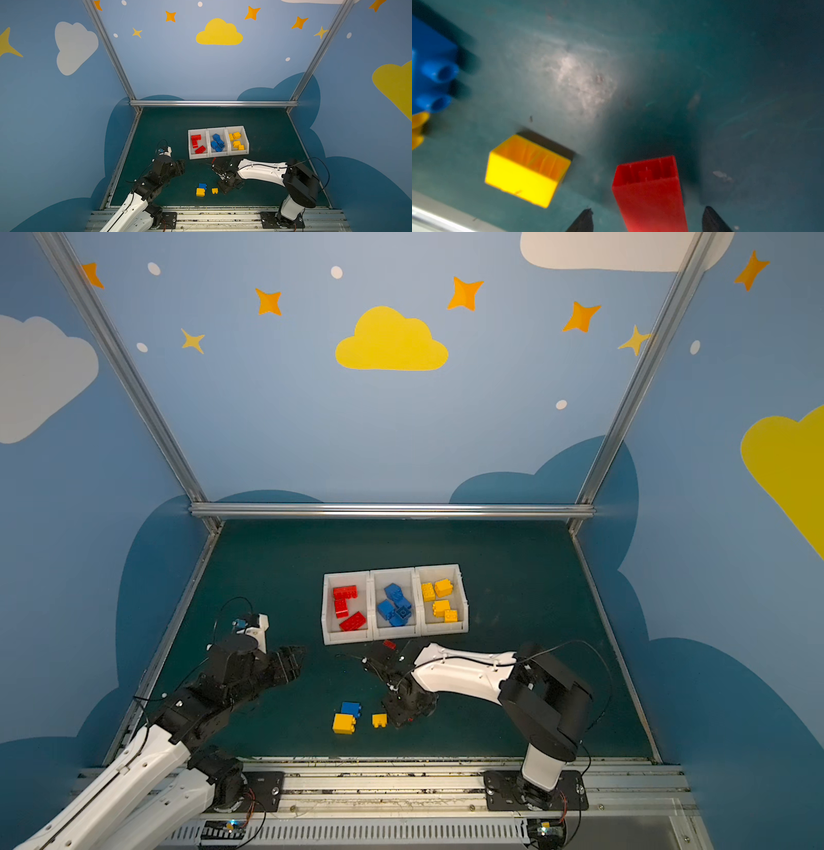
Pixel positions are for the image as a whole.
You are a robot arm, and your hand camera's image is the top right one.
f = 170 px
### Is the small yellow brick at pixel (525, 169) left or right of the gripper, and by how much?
2.1 inches to the left.

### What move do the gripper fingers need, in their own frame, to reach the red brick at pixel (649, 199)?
0.2 inches to the right / 0.8 inches up / 0.1 inches back.

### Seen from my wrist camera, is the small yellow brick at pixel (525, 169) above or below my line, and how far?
1.3 inches up.

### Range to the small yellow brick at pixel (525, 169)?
3.1 inches.

